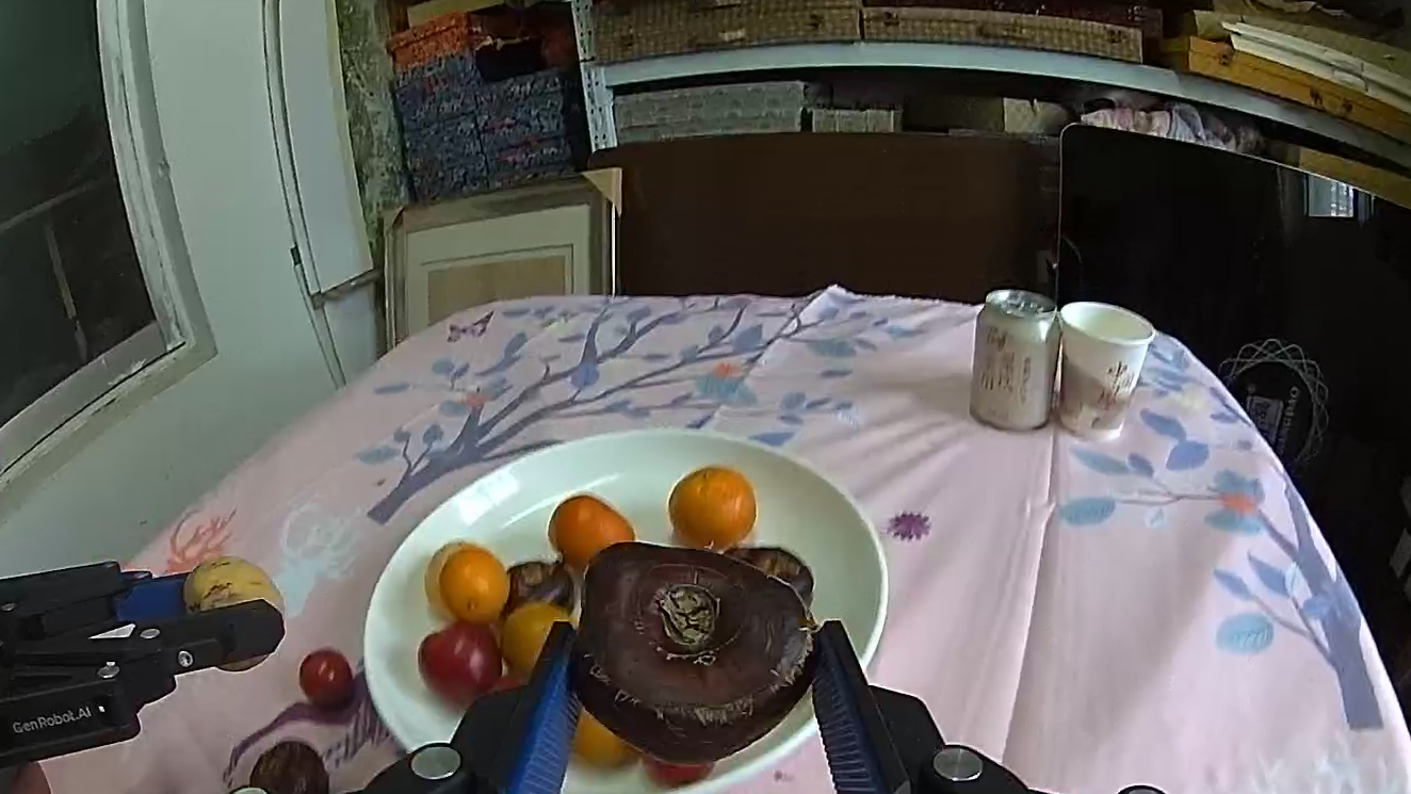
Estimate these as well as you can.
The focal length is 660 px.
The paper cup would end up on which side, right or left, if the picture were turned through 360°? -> Right
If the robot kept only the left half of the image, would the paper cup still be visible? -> No
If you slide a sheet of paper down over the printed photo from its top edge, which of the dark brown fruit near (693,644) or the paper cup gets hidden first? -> The paper cup
